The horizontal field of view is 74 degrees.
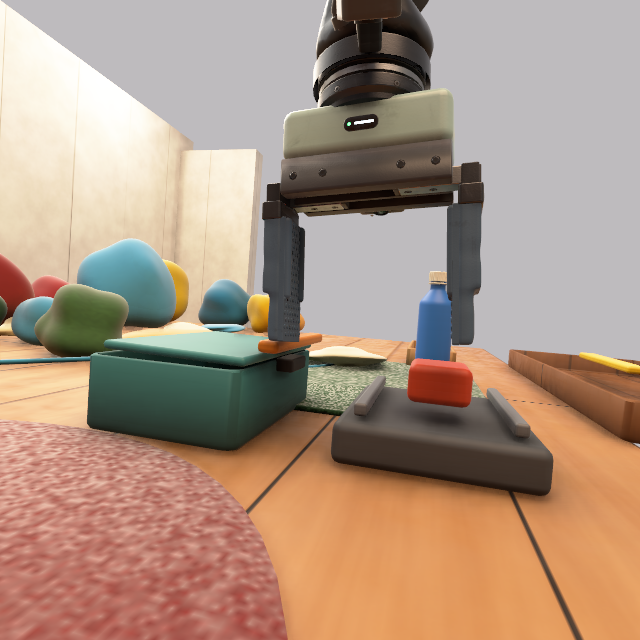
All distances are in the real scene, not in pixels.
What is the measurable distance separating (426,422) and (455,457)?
3.2 cm

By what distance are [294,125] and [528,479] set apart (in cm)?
23.2

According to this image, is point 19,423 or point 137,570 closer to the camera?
point 137,570

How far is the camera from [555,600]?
0.466ft

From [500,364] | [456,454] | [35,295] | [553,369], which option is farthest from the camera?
[35,295]

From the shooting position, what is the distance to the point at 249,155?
2.412 metres

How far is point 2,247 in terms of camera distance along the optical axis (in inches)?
59.96

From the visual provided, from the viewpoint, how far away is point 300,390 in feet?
1.248

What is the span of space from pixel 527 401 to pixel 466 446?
30.7 centimetres

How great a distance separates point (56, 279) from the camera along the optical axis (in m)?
0.976

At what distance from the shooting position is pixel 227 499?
0.615 ft

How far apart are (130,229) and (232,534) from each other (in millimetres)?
2267

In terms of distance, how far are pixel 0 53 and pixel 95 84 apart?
0.437 meters

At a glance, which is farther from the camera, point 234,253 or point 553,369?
point 234,253

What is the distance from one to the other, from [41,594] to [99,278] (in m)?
1.046

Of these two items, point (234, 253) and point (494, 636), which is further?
point (234, 253)

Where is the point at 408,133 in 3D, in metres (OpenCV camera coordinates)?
(0.046, -0.098, 0.223)

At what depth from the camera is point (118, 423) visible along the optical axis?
273 mm

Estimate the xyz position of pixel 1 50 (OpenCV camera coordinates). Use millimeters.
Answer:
(-1096, -927, 1465)

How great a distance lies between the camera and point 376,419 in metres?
0.259

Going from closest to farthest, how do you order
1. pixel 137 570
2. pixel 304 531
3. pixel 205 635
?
pixel 205 635
pixel 137 570
pixel 304 531

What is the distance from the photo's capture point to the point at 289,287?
0.830ft

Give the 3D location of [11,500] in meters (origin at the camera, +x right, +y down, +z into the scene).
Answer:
(-0.124, 0.072, 0.171)
